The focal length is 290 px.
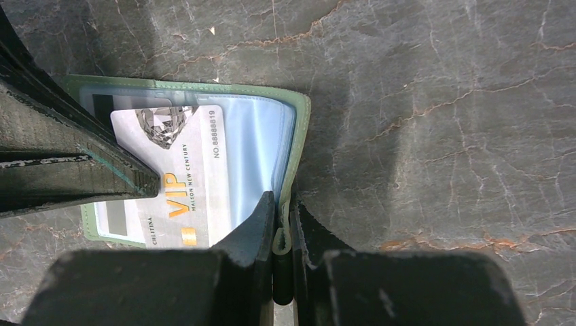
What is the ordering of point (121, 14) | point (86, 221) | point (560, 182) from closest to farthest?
point (560, 182) < point (121, 14) < point (86, 221)

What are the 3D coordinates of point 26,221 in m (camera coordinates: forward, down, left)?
(0.212, 0.042, 0.190)

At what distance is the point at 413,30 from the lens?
0.410 ft

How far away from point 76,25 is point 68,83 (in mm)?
33

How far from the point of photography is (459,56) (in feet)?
0.40

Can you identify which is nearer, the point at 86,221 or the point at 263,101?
the point at 263,101

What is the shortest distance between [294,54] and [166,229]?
122mm

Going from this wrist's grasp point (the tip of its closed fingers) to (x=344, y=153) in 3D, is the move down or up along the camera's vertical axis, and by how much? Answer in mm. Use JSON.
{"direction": "up", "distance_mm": 22}

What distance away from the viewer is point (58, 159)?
0.14 m

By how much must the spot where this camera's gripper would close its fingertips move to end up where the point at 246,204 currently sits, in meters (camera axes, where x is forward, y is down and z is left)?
(0.007, 0.005, 0.020)

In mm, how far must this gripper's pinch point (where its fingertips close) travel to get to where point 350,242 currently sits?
43

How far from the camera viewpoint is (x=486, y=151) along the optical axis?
0.13m

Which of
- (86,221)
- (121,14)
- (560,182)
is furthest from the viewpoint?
(86,221)

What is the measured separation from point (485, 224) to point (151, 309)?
15.1 cm

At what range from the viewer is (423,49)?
0.13m

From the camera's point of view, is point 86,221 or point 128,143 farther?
point 86,221

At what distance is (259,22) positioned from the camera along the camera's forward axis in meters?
0.14

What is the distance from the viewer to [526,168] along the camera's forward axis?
0.13 meters

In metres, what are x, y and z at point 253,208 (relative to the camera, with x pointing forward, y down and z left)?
(0.156, 0.024, 0.018)

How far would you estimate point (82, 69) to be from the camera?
0.17 metres

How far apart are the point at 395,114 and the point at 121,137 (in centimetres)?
14.3

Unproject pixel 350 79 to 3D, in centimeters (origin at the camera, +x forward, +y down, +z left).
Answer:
(13.6, -3.9, -2.9)

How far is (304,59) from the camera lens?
0.454 feet

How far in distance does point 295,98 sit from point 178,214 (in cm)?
9.3

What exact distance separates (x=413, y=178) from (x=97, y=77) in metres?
0.18

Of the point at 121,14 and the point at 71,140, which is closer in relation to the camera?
the point at 71,140

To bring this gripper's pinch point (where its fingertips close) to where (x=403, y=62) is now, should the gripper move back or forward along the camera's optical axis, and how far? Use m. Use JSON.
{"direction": "back", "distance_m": 0.021}
